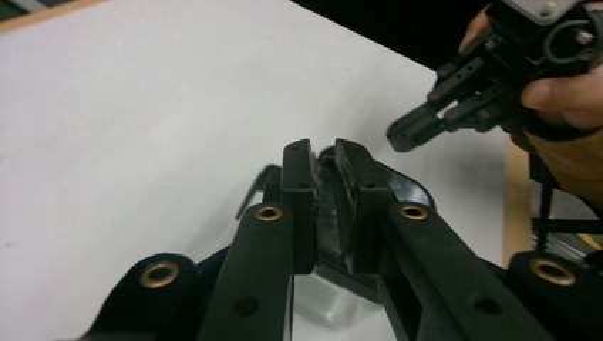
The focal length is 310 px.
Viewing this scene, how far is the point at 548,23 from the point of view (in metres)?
0.176

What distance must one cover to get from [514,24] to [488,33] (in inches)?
1.53

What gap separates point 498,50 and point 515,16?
3.7cm

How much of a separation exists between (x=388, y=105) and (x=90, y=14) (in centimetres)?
35.6

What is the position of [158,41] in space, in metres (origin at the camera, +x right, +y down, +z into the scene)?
(-0.158, -0.143, 0.339)

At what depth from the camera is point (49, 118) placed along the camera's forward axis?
0.794 ft

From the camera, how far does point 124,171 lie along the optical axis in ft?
0.762

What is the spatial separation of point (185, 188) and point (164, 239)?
0.044 metres

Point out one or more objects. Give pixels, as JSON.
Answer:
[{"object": "lid", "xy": [406, 186]}]

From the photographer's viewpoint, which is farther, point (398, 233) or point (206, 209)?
point (206, 209)

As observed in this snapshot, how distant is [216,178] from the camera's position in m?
0.251

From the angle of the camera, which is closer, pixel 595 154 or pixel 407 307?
pixel 407 307

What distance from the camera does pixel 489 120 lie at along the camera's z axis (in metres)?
0.218

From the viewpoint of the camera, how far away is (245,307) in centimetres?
5.0

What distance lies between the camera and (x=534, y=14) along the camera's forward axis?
17.6 centimetres

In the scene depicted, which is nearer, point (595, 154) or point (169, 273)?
point (169, 273)

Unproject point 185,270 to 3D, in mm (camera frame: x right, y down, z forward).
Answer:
(-23, 20, 61)

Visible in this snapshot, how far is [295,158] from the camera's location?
3.91 inches
